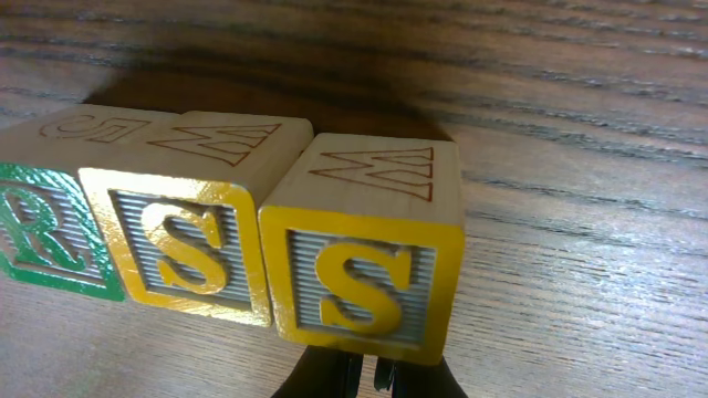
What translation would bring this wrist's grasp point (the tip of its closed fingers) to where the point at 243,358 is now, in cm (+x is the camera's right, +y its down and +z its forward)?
(-3.8, 2.3, 3.4)

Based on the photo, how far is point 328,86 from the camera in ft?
0.238

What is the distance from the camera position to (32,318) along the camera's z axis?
14.7cm

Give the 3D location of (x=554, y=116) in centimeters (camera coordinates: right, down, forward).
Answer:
(3.8, -1.5, 6.6)

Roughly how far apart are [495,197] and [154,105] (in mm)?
80

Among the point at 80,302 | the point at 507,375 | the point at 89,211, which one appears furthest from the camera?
the point at 80,302

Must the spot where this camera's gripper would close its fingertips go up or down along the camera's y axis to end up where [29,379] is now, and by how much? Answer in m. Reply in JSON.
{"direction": "down", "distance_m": 0.056}

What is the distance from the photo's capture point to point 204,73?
0.077 meters

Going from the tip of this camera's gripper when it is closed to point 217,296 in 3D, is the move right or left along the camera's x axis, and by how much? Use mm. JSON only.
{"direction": "left", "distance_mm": 24}

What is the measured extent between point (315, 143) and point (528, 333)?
7.5cm

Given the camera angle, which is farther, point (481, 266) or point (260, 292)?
point (481, 266)

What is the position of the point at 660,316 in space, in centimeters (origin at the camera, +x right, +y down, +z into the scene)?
(7.2, 2.8, 8.3)

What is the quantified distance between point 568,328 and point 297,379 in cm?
7.2

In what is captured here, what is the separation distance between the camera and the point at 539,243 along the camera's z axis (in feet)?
0.263

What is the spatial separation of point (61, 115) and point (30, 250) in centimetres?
3.0

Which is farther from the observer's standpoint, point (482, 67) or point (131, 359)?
point (131, 359)

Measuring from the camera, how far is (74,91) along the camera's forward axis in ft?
0.281

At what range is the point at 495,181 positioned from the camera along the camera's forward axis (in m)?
0.075

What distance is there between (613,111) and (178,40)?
85mm

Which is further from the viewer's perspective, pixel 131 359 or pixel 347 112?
pixel 131 359

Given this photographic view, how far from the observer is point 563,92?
0.210 feet

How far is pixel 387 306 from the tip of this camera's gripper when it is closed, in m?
0.042

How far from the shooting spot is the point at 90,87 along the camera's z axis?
8.4 cm

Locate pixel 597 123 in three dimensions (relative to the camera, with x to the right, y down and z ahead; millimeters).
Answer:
(45, -14, 65)

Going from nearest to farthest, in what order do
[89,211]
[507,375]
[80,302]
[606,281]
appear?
[89,211] < [606,281] < [507,375] < [80,302]

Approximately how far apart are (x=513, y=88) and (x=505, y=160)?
1.4cm

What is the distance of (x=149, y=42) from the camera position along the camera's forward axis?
0.248 feet
